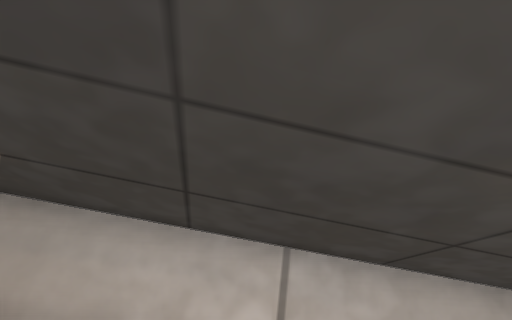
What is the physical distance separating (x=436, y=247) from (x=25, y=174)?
0.47 metres

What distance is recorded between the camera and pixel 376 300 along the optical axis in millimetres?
430

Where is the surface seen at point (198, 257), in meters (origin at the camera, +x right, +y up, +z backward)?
(-0.081, -0.138, -0.414)

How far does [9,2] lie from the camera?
127mm

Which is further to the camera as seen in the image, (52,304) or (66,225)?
(66,225)

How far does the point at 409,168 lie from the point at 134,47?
18.2 centimetres

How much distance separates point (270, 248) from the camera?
1.435ft

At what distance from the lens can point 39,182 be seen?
0.34 metres

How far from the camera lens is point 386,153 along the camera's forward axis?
0.19 m

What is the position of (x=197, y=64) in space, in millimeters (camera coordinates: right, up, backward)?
(-29, 47, -143)

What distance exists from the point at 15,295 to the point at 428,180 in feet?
1.53

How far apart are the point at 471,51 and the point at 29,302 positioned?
1.588 ft

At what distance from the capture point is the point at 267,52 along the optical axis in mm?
131

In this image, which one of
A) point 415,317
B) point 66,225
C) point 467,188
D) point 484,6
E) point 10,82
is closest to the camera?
point 484,6

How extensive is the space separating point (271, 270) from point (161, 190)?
211 millimetres

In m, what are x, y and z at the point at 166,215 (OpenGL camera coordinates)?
(-0.119, -0.074, -0.389)

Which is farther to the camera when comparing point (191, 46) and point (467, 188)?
point (467, 188)

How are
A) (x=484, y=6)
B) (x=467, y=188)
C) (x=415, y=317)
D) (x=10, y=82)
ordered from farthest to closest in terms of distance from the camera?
1. (x=415, y=317)
2. (x=467, y=188)
3. (x=10, y=82)
4. (x=484, y=6)

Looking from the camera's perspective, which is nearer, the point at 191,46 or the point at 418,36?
the point at 418,36

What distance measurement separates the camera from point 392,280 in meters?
0.45

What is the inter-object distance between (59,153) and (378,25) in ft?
0.89

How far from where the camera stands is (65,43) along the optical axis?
0.14 metres

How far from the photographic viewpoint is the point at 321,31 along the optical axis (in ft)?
0.39
